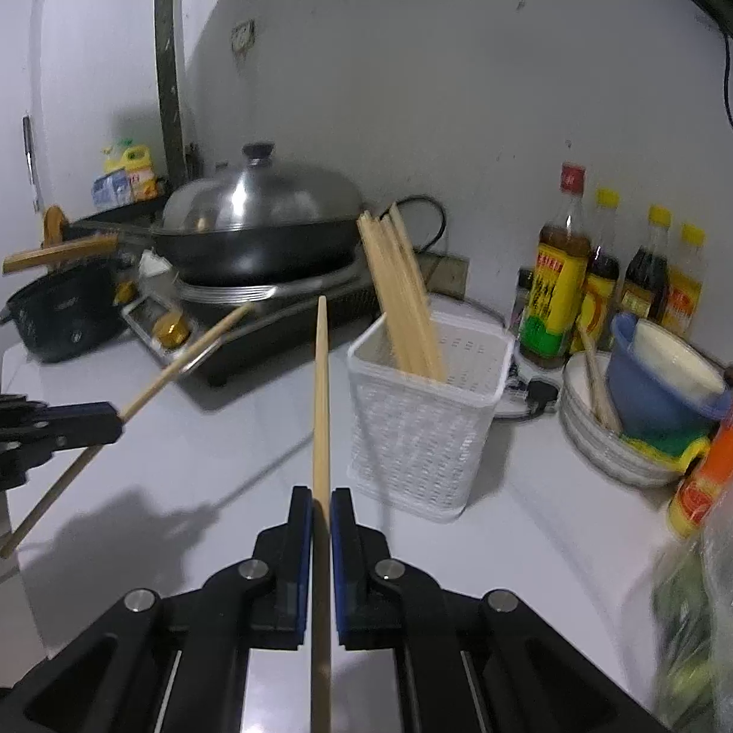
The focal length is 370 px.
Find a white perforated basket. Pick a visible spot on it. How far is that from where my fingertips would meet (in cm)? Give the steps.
Where the fingertips would meet: at (321, 500), depth ≈ 12.9 cm
White perforated basket: at (420, 433), depth ≈ 22.4 cm
Ahead = object depth - fingertip depth = 22.4 - 12.9 = 9.5 cm
Right of the fingertips ≈ 6.3 cm
Down from the fingertips ≈ -1.6 cm
Distance = √(ahead² + right² + down²) = √(9.5² + 6.3² + (-1.6)²) = 11.5 cm
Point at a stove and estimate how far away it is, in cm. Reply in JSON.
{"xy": [281, 322], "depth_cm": 39.6}
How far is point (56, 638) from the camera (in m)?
0.177
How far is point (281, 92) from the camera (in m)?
0.616
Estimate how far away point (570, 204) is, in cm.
30.4
